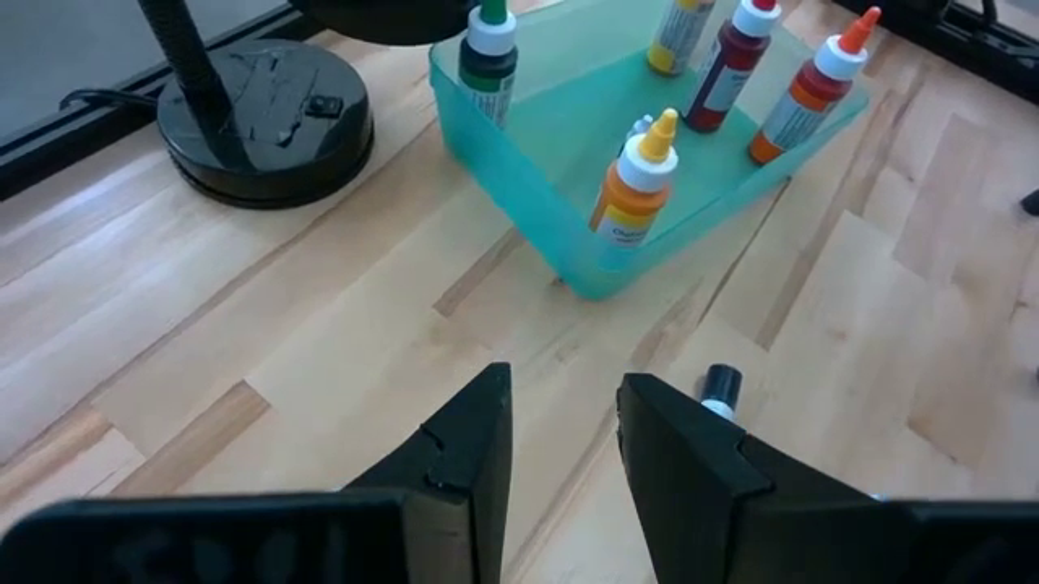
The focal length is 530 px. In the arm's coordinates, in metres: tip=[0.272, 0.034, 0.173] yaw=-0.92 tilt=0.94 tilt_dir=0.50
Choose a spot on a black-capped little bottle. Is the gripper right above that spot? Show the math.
Black-capped little bottle: pixel (719, 386)
Where the gripper would land: (474, 530)
Offset right in the picture ≈ 0.130 m
Offset up in the picture ≈ 0.073 m
Picture right, in the arm's axes = (cos(yaw), sin(yaw)) = (cos(-0.92), sin(-0.92)) = (0.606, -0.796)
Picture up, in the arm's axes = (-sin(yaw), cos(yaw)) = (0.796, 0.606)
Move = offset right · picture right + offset up · picture up = 0.130 · (0.606, -0.796) + 0.073 · (0.796, 0.606) = (0.137, -0.059) m
New position = tip + move = (0.272, 0.034) + (0.137, -0.059) = (0.409, -0.025) m
Distance to move = √(0.137² + (-0.059)²) = 0.149 m
Lined up (within 0.02 m)? 0.149 ≥ 0.02, so no
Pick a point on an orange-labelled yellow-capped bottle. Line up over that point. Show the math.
Orange-labelled yellow-capped bottle: pixel (638, 179)
Where the gripper would land: (474, 530)
Offset right in the picture ≈ 0.061 m
Offset up in the picture ≈ 0.142 m
Picture right, in the arm's axes = (cos(yaw), sin(yaw)) = (cos(-0.92), sin(-0.92)) = (0.606, -0.796)
Picture up, in the arm's axes = (-sin(yaw), cos(yaw)) = (0.796, 0.606)
Move = offset right · picture right + offset up · picture up = 0.061 · (0.606, -0.796) + 0.142 · (0.796, 0.606) = (0.150, 0.037) m
New position = tip + move = (0.272, 0.034) + (0.150, 0.037) = (0.422, 0.071) m
Distance to move = √(0.150² + 0.037²) = 0.154 m
Lined up to begin with (within 0.02 m)? 0.154 ≥ 0.02, so no
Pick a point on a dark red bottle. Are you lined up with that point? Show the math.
Dark red bottle: pixel (732, 65)
Where the gripper would land: (474, 530)
Offset right in the picture ≈ 0.155 m
Offset up in the picture ≈ 0.286 m
Picture right, in the arm's axes = (cos(yaw), sin(yaw)) = (cos(-0.92), sin(-0.92)) = (0.606, -0.796)
Picture up, in the arm's axes = (-sin(yaw), cos(yaw)) = (0.796, 0.606)
Move = offset right · picture right + offset up · picture up = 0.155 · (0.606, -0.796) + 0.286 · (0.796, 0.606) = (0.322, 0.050) m
New position = tip + move = (0.272, 0.034) + (0.322, 0.050) = (0.594, 0.084) m
Distance to move = √(0.322² + 0.050²) = 0.326 m
Lined up (within 0.02 m)? 0.326 ≥ 0.02, so no
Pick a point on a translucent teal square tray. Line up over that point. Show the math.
Translucent teal square tray: pixel (536, 179)
Where the gripper would land: (474, 530)
Offset right in the picture ≈ 0.018 m
Offset up in the picture ≈ 0.167 m
Picture right, in the arm's axes = (cos(yaw), sin(yaw)) = (cos(-0.92), sin(-0.92)) = (0.606, -0.796)
Picture up, in the arm's axes = (-sin(yaw), cos(yaw)) = (0.796, 0.606)
Move = offset right · picture right + offset up · picture up = 0.018 · (0.606, -0.796) + 0.167 · (0.796, 0.606) = (0.144, 0.087) m
New position = tip + move = (0.272, 0.034) + (0.144, 0.087) = (0.416, 0.121) m
Distance to move = √(0.144² + 0.087²) = 0.168 m
Lined up to begin with (within 0.02 m)? 0.168 ≥ 0.02, so no
